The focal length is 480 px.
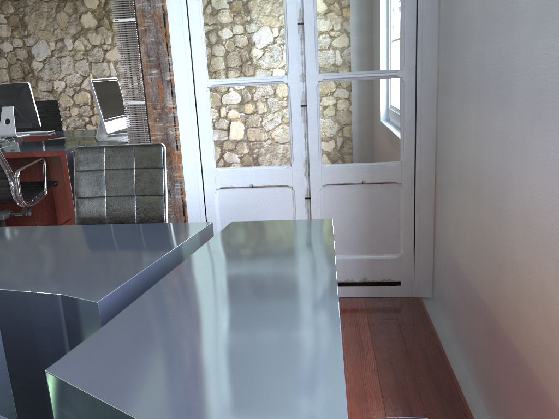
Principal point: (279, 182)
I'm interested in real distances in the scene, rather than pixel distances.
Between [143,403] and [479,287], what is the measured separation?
1.34 meters

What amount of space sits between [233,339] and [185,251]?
671 mm

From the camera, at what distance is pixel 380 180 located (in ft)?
8.00

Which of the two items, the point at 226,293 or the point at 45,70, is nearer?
the point at 226,293

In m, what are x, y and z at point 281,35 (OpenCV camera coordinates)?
(0.01, -0.71, 2.33)

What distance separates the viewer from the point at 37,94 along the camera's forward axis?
18.2 feet

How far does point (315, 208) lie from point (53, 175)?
8.68 ft

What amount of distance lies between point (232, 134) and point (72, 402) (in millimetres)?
1685

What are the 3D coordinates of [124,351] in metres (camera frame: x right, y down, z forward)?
(-0.32, 0.35, 1.01)

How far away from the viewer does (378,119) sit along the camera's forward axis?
238cm

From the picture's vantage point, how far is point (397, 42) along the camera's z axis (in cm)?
229

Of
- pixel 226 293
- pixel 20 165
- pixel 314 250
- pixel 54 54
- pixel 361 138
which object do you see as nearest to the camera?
pixel 226 293

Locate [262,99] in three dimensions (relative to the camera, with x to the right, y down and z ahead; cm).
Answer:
(-8, -42, 241)

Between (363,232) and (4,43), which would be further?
(4,43)

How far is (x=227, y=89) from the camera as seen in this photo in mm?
2409

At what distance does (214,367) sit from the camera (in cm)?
93

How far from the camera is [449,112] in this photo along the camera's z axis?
6.93ft

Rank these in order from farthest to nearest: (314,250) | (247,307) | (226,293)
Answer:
(314,250), (226,293), (247,307)

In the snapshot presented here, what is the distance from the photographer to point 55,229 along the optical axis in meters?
1.86

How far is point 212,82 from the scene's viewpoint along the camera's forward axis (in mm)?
2395

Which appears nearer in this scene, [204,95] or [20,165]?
[204,95]

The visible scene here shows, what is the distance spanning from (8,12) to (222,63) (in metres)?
4.23

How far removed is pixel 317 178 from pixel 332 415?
172cm
